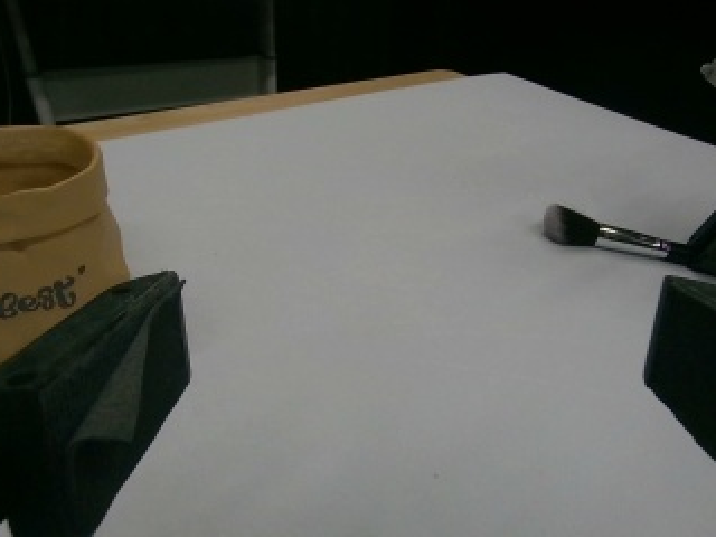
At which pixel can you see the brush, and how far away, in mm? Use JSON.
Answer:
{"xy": [609, 236], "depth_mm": 316}

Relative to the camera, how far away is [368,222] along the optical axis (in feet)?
1.06

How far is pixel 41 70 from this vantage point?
4.547 feet

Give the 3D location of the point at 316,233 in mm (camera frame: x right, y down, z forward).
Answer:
(-26, -22, 307)

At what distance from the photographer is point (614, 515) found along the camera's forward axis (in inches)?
6.89

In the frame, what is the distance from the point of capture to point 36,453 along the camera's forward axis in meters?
0.06

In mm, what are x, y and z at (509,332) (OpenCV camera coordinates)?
(78, 33, 250)

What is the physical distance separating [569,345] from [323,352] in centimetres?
12.5

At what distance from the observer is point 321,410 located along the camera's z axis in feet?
0.66

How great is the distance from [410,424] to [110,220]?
155 mm

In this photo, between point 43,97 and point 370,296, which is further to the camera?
point 43,97

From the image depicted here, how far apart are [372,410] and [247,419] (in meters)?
0.05

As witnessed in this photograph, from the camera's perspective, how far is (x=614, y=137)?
1.634 ft

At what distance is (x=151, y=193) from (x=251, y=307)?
0.451ft

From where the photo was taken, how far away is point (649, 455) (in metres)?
0.20

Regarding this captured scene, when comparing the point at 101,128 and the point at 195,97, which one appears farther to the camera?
the point at 195,97

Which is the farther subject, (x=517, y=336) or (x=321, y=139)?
(x=321, y=139)

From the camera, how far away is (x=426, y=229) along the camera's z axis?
0.32m
